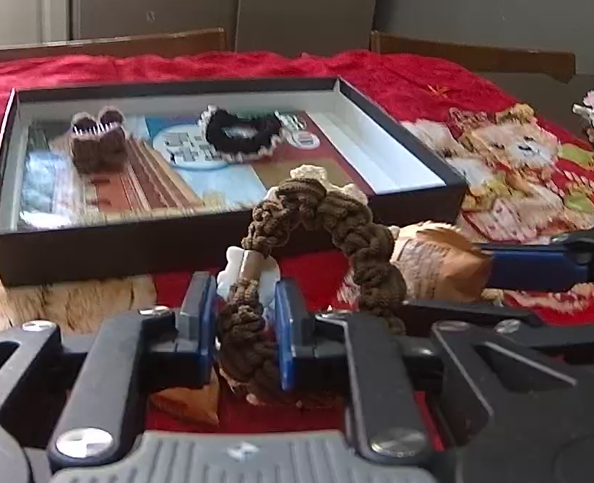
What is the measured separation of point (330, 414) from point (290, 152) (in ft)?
0.83

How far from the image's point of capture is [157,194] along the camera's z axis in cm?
37.2

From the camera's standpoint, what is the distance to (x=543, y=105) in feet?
2.39

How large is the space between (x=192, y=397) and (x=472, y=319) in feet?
0.41

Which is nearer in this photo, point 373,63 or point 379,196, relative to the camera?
point 379,196

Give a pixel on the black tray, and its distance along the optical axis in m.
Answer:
[178, 252], 0.307 m

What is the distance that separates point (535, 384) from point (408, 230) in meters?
0.12

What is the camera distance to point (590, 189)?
480 millimetres

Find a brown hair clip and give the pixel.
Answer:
[97,139]

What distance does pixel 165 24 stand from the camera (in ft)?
4.38

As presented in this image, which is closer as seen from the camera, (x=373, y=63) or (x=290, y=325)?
(x=290, y=325)

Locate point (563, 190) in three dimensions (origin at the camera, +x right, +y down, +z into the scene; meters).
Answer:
(0.255, -0.040, 0.468)

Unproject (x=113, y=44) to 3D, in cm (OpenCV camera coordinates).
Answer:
(-25.5, -27.2, 68.4)

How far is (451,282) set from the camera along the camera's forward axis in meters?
0.19

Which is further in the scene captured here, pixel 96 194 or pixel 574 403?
pixel 96 194

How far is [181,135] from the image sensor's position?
44.4 centimetres

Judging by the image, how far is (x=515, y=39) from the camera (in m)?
1.20

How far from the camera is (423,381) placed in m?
0.10

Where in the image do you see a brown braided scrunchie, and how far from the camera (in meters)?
[332, 224], 0.164 meters

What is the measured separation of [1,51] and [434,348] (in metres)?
0.73
